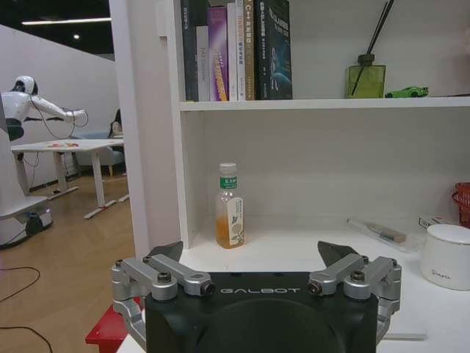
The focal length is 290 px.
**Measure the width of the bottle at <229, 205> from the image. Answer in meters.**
0.064 m

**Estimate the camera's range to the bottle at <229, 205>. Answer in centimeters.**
67.4 cm

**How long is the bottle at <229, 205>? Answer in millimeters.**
205 mm

